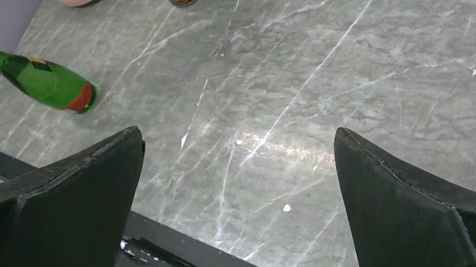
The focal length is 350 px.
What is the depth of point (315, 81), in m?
0.463
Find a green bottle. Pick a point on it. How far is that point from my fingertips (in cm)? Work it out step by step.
Where the fingertips would meet: pixel (237, 137), depth: about 14.9 cm
Green bottle: pixel (47, 81), depth: about 52.5 cm
Forward = object depth - fingertip depth = 52.5 - 14.9 = 37.6 cm
Right of the fingertips: about -30.0 cm
Down from the fingertips: about -3.6 cm
Straight-line distance = sqrt(forward^2 + right^2 + down^2) = sqrt(37.6^2 + (-30.0)^2 + (-3.6)^2) = 48.2 cm
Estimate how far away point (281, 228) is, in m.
0.409
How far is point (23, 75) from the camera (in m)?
0.506
